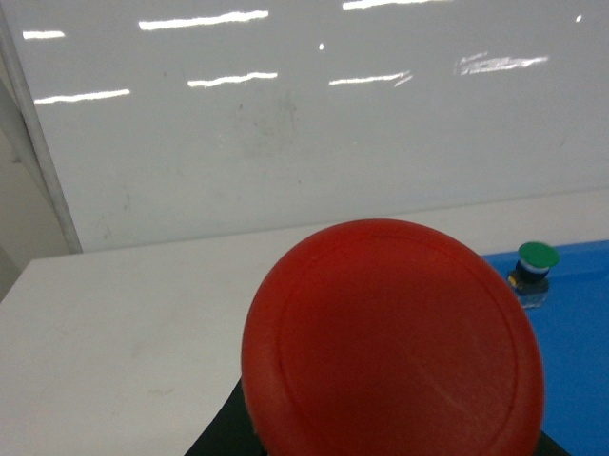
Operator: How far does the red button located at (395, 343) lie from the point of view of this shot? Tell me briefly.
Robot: Estimated at 0.067 meters.
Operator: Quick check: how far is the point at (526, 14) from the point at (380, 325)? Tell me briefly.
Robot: roughly 0.634 meters
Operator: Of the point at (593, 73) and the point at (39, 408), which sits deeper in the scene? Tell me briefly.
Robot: The point at (593, 73) is farther.
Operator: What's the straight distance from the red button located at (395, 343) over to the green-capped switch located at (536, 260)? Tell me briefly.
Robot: ~0.394 meters
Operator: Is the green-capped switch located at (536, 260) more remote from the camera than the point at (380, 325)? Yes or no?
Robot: Yes
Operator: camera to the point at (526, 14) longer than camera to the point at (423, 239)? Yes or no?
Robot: Yes
